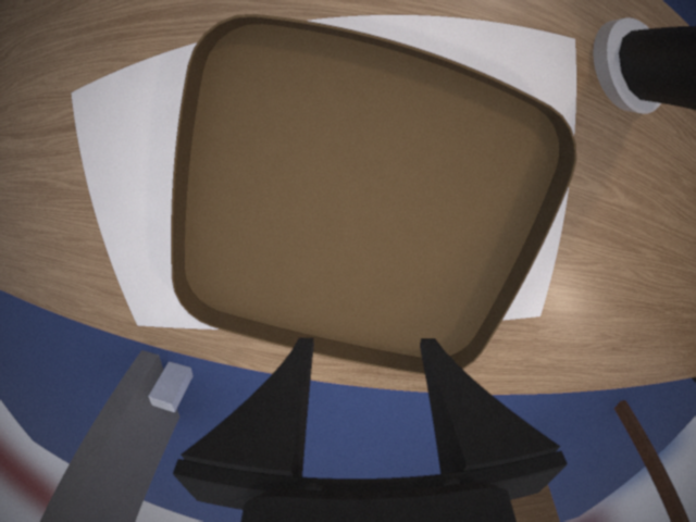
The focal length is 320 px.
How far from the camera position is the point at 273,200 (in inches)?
10.03

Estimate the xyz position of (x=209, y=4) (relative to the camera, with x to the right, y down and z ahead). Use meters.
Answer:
(-0.110, -0.204, 0.183)

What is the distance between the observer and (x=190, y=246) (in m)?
0.28

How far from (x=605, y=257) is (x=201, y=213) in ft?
1.34

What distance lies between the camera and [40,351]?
1541 millimetres

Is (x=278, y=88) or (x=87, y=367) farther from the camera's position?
(x=87, y=367)

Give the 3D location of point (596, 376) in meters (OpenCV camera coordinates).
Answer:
(0.369, 0.172, 0.359)

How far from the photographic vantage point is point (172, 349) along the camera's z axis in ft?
1.15

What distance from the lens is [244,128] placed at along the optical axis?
0.23 metres

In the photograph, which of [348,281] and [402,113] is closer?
[402,113]

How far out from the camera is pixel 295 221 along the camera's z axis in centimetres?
26.2

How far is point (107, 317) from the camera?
0.33m

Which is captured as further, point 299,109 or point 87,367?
point 87,367

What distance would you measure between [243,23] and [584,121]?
0.29 m

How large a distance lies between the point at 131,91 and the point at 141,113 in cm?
2.5

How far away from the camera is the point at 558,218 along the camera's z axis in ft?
0.83

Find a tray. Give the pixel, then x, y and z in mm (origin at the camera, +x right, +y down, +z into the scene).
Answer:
[357, 191], at (7, -54, 249)

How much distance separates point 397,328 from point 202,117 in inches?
10.23
